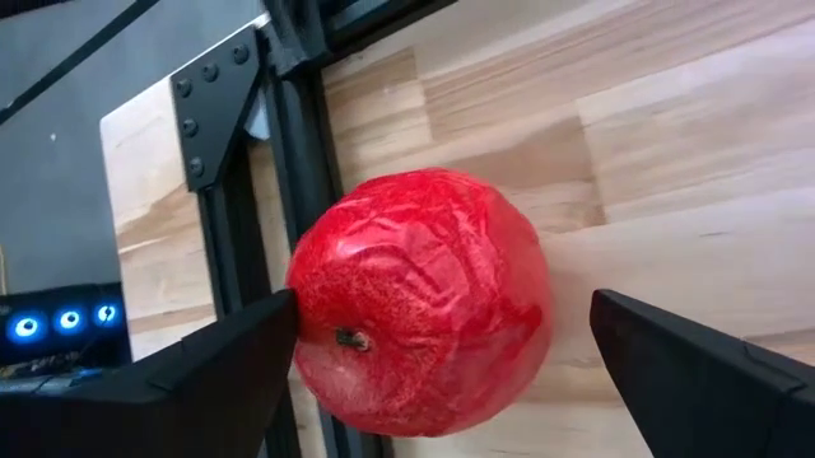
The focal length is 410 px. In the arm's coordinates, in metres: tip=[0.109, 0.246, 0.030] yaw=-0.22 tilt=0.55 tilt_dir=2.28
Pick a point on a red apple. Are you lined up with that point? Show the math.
Red apple: pixel (420, 298)
Going straight down, the gripper lands at: (449, 304)
Error right in the image ≈ 0.000 m
Error up in the image ≈ 0.005 m
Image right, in the arm's axes = (cos(yaw), sin(yaw)) = (cos(-0.22), sin(-0.22)) = (0.976, -0.218)
Image up, in the arm's axes = (-sin(yaw), cos(yaw)) = (0.218, 0.976)
Move = error right × image right + error up × image up = 0.000 × (0.976, -0.218) + 0.005 × (0.218, 0.976) = (0.001, 0.005) m
Goal = tip + move = (0.109, 0.246) + (0.001, 0.005) = (0.110, 0.251) m
Length of the move = √(0.001² + 0.005²) = 0.005 m
Lined up (within 0.02 m)? 0.005 < 0.02, so yes
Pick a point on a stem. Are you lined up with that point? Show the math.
Stem: pixel (340, 339)
Going straight down, the gripper lands at: (449, 304)
Error right in the image ≈ -0.022 m
Error up in the image ≈ -0.007 m
Image right, in the arm's axes = (cos(yaw), sin(yaw)) = (cos(-0.22), sin(-0.22)) = (0.976, -0.218)
Image up, in the arm's axes = (-sin(yaw), cos(yaw)) = (0.218, 0.976)
Move = error right × image right + error up × image up = -0.022 × (0.976, -0.218) + (-0.007) × (0.218, 0.976) = (-0.023, -0.002) m
Goal = tip + move = (0.109, 0.246) + (-0.023, -0.002) = (0.086, 0.244) m
Length of the move = √((-0.023)² + (-0.002)²) = 0.023 m
Lined up (within 0.02 m)? 0.023 ≥ 0.02, so no
